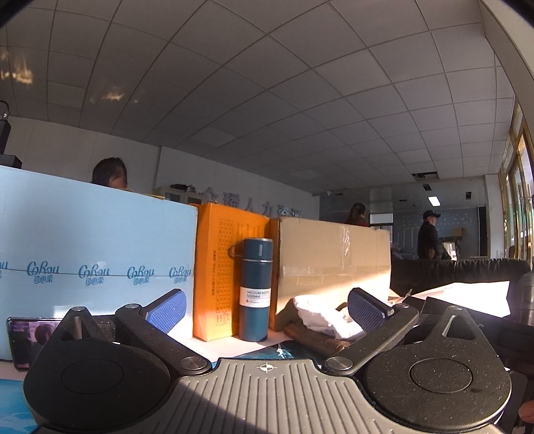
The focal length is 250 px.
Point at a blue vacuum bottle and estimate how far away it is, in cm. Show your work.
Position in the image: (256, 265)
Edges: (240, 289), (270, 290)
Size in pixels = sqrt((270 - 240)^2 + (290 - 289)^2) = 30 px
Actual size: about 6.4 cm
Depth = focal length * actual size / size in pixels = 250 * 6.4 / 30 = 53.3 cm
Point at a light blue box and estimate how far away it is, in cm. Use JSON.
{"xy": [76, 243], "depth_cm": 28.8}
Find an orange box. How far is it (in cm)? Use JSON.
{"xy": [223, 226], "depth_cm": 51.8}
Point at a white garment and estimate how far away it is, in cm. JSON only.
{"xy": [321, 318], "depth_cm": 44.6}
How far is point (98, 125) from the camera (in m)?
2.890
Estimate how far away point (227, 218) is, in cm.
52.8
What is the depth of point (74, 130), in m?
2.796
